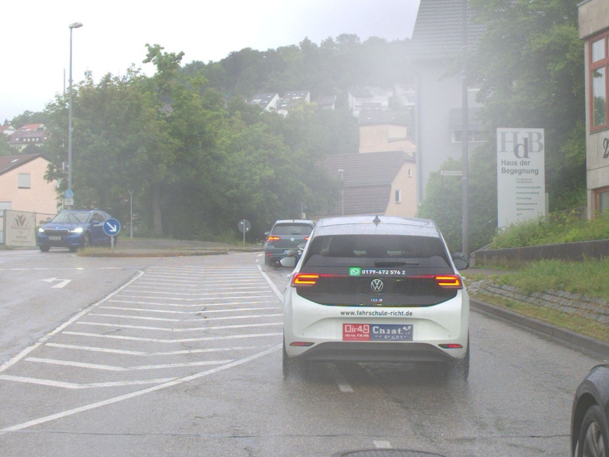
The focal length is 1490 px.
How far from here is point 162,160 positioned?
71018 mm

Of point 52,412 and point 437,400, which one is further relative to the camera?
point 437,400

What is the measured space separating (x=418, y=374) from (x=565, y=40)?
29.8m

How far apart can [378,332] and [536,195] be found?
2807 cm

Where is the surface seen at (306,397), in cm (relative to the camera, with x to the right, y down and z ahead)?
(2, 147, 1306)

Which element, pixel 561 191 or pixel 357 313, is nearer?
pixel 357 313

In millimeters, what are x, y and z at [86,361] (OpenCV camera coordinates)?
(-2291, 1391, 15707)

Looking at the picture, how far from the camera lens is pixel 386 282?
1320cm

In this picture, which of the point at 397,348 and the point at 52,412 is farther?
the point at 397,348

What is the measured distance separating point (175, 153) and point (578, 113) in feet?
100

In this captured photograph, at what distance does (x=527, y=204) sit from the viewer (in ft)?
133

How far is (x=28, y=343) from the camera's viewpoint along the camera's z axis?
17.6 meters

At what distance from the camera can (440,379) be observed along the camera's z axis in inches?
526

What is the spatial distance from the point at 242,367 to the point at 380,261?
254cm

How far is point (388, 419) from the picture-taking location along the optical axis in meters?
13.2

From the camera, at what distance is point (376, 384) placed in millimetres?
13468

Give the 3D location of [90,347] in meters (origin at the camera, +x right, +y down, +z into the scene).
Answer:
(-2.47, 1.36, 17.26)

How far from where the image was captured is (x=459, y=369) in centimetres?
1334

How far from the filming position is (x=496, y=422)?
11.6m

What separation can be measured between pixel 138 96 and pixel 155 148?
3.05 m

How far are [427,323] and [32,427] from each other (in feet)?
13.1

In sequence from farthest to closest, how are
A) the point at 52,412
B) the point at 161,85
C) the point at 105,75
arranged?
the point at 161,85 → the point at 105,75 → the point at 52,412

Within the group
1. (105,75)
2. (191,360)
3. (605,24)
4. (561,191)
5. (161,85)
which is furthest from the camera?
(161,85)
